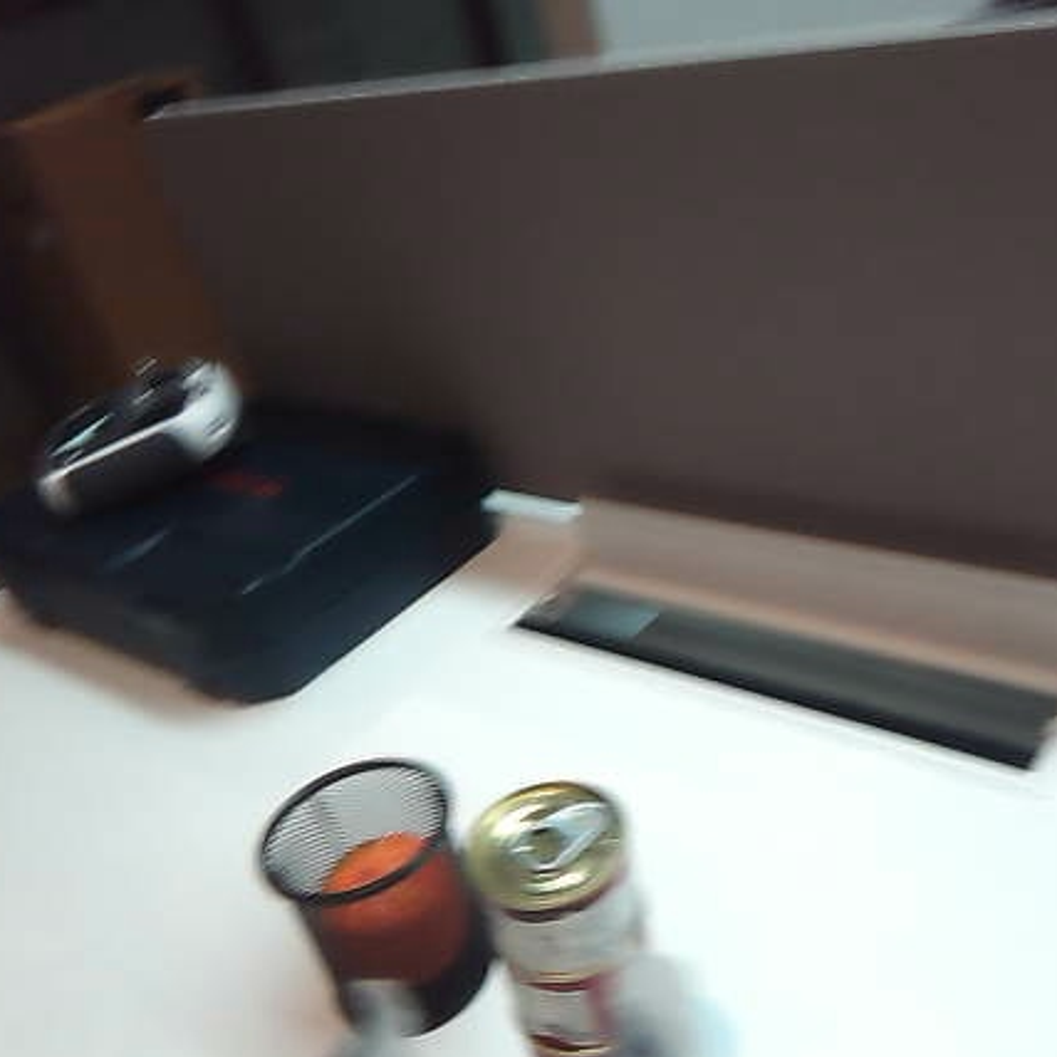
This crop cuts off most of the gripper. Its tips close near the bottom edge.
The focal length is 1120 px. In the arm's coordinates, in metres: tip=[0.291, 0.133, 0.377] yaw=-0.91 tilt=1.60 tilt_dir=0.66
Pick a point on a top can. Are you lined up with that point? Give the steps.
Top can: pixel (545, 850)
Going straight down, the gripper lands: below the picture
Error right in the picture ≈ -0.049 m
Error up in the picture ≈ 0.211 m
Picture right, in the arm's axes = (cos(yaw), sin(yaw)) = (cos(-0.91), sin(-0.91)) = (0.614, -0.790)
Picture up, in the arm's axes = (-sin(yaw), cos(yaw)) = (0.790, 0.614)
Move = error right × picture right + error up × picture up = -0.049 × (0.614, -0.790) + 0.211 × (0.790, 0.614) = (0.137, 0.168) m
Goal = tip + move = (0.291, 0.133) + (0.137, 0.168) = (0.428, 0.301) m
Distance to move = √(0.137² + 0.168²) = 0.217 m
Lined up (within 0.02 m)? 0.217 ≥ 0.02, so no
